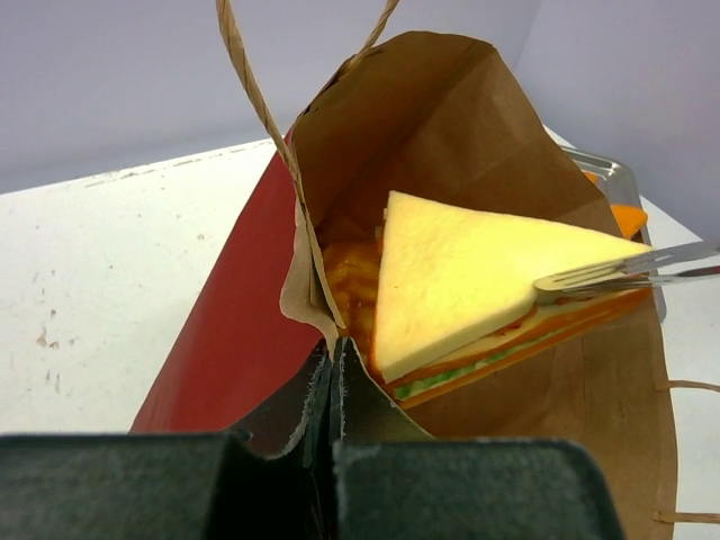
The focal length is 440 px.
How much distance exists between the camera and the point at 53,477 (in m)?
0.031

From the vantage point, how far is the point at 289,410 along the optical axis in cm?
8.7

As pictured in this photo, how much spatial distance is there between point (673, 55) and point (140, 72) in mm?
731

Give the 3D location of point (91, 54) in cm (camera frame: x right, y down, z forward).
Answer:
(-30.8, -24.5, 48.5)

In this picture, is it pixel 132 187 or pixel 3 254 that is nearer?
pixel 3 254

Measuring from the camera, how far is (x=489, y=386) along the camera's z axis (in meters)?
0.318

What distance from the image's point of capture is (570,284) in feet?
0.626

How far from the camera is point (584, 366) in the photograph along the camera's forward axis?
0.275 meters

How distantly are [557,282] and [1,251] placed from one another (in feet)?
1.776

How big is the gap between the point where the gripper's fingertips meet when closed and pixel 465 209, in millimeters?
118

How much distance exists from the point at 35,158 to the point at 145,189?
0.440ft

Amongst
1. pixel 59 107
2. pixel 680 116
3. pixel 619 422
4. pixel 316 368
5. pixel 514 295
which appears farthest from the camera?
pixel 680 116

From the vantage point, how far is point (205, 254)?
0.493 metres

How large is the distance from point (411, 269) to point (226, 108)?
1.700 feet

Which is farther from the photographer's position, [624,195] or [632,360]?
[624,195]

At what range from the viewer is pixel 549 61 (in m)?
0.801

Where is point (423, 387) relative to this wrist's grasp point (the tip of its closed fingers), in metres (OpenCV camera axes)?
(0.034, 0.028, 0.052)

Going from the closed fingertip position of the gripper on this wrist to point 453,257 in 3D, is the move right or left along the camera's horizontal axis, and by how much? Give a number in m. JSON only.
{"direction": "right", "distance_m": 0.050}

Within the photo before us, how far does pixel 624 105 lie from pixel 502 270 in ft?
2.231

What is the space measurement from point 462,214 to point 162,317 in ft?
1.092

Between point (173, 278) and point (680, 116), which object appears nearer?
point (173, 278)

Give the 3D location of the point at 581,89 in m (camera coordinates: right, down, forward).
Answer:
(0.377, -0.324, 0.766)

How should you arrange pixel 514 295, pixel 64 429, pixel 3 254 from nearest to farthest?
pixel 514 295, pixel 64 429, pixel 3 254

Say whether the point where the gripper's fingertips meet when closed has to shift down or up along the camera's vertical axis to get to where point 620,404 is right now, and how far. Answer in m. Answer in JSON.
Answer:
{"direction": "down", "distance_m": 0.049}

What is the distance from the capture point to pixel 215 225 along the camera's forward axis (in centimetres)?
52.4

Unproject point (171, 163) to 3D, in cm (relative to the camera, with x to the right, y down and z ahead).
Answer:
(-26.3, -14.8, 58.7)

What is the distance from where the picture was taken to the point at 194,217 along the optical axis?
0.528m
